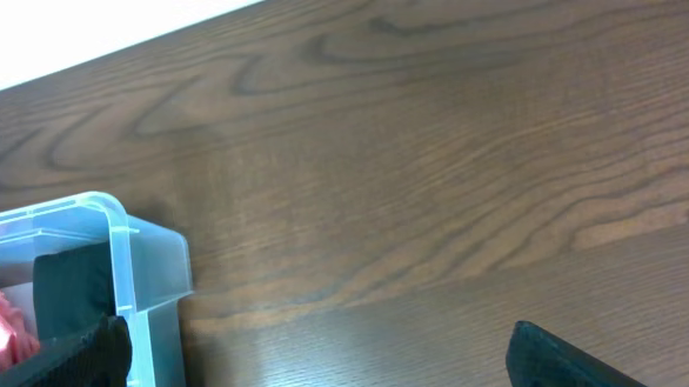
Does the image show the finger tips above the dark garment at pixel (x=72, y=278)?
No.
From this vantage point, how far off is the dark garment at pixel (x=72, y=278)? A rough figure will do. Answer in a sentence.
I'd say 36 centimetres.
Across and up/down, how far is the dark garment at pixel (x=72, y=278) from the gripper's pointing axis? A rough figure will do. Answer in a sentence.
Move the gripper 24 centimetres to the left and 14 centimetres down.
